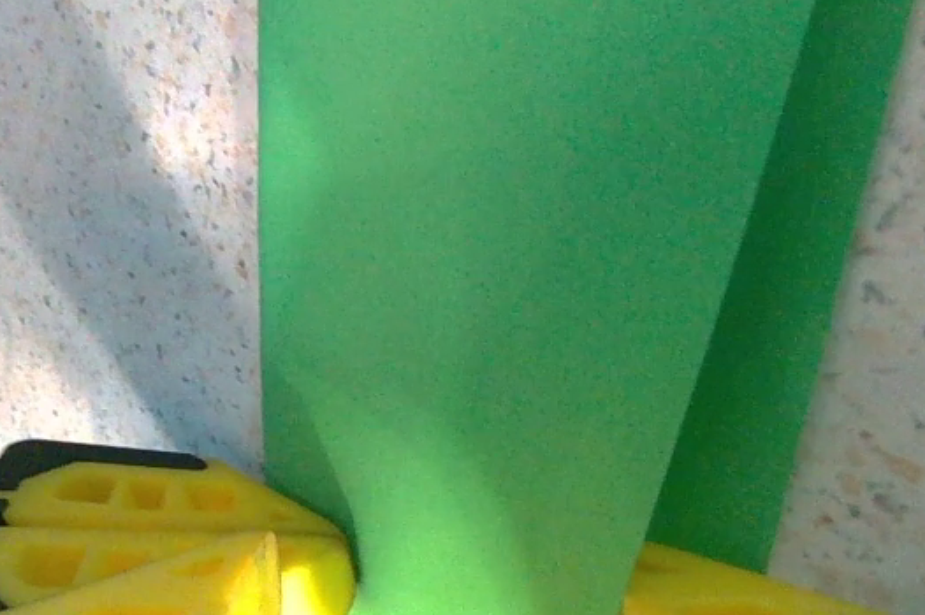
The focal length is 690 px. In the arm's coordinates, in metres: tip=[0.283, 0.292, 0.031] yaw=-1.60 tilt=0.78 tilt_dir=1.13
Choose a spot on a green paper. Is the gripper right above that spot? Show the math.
Green paper: at (732, 461)
Where the gripper would land: (499, 518)
Gap right in the picture: about 0.032 m
Gap up in the picture: about 0.018 m
Picture right, in the arm's axes = (cos(yaw), sin(yaw)) = (cos(-1.60), sin(-1.60)) = (-0.029, -1.000)
Picture up, in the arm's axes = (-sin(yaw), cos(yaw)) = (1.000, -0.029)
Move = gap right * picture right + gap up * picture up = 0.032 * (-0.029, -1.000) + 0.018 * (1.000, -0.029) = (0.017, -0.033) m
New position = tip + move = (0.283, 0.292) + (0.017, -0.033) = (0.300, 0.259) m
Distance to move = sqrt(0.017^2 + (-0.033)^2) = 0.037 m
Lined up (within 0.02 m)? 0.037 >= 0.02, so no
